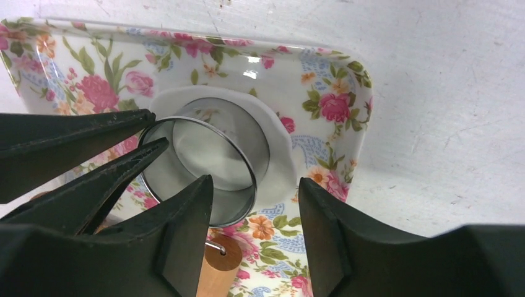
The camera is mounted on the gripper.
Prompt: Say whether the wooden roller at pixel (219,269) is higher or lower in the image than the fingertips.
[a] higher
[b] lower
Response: [b] lower

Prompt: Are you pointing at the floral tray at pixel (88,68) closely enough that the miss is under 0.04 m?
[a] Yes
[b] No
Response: [b] No

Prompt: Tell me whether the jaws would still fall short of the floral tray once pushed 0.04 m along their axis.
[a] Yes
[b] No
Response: [a] Yes

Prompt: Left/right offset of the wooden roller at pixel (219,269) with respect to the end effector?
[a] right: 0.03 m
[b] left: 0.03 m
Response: [b] left: 0.03 m

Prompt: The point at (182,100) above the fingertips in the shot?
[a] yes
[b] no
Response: [a] yes

